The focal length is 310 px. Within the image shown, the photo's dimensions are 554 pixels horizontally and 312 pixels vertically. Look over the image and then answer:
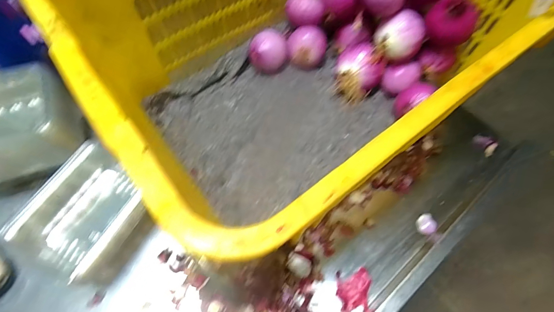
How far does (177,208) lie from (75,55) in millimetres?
191

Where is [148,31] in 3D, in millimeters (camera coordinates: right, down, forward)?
(-209, -203, 497)

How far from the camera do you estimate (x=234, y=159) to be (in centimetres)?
54.9

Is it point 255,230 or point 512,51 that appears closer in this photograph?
point 255,230

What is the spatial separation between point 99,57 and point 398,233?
21.43 inches

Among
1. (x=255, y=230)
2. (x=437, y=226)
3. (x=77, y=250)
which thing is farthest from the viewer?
(x=437, y=226)

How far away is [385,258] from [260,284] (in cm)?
20.7

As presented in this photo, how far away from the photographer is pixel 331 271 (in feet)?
1.58

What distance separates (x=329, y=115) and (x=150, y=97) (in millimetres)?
341

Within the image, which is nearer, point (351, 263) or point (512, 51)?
point (512, 51)

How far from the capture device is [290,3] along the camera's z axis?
623 mm

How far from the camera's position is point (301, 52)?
60.5 centimetres

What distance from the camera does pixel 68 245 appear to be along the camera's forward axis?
0.45 m

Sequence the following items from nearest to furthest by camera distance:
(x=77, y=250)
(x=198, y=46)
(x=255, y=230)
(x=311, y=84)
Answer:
(x=255, y=230)
(x=77, y=250)
(x=198, y=46)
(x=311, y=84)

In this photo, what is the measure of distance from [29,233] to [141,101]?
0.26m

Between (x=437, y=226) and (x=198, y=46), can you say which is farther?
(x=198, y=46)

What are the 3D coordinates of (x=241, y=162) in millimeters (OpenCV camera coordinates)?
(-63, 13, 549)

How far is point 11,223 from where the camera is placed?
41.4cm

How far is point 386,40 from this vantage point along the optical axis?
21.80 inches

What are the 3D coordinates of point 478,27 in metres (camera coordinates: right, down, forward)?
(0.362, -0.231, 0.550)

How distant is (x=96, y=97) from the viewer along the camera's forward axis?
27.1 cm

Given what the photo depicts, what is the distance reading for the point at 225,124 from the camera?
586 mm

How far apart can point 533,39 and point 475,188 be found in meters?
0.32
